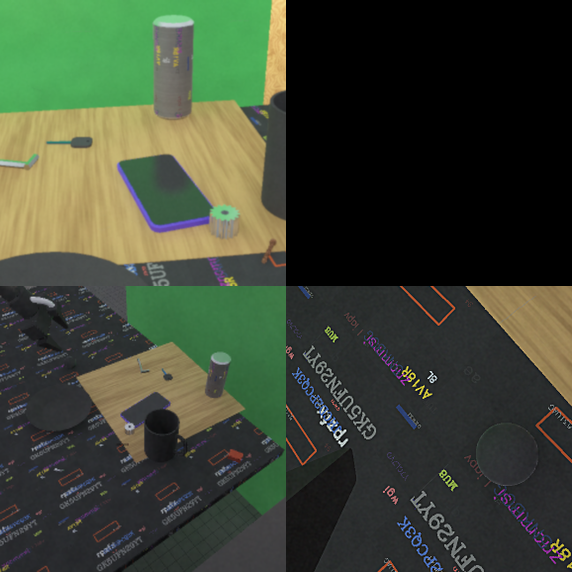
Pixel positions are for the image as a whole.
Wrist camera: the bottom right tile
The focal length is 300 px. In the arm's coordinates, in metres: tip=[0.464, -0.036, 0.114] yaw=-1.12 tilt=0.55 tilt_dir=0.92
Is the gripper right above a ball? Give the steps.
Ball: at (507, 454)
Going straight down, the gripper lands at: (501, 457)
Offset right in the picture: about 0.003 m
Offset up in the picture: about 0.002 m
Picture right, in the arm's axes = (cos(yaw), sin(yaw)) = (cos(-1.12), sin(-1.12)) = (0.436, -0.900)
Picture up, in the arm's axes = (-sin(yaw), cos(yaw)) = (0.900, 0.436)
Move = offset right * picture right + offset up * picture up = 0.003 * (0.436, -0.900) + 0.002 * (0.900, 0.436) = (0.003, -0.002) m
Target = tip + move = (0.464, -0.036) + (0.003, -0.002) = (0.467, -0.038) m
Distance to move = sqrt(0.003^2 + (-0.002)^2) = 0.004 m
Lined up (within 0.02 m)? 0.004 < 0.02, so yes
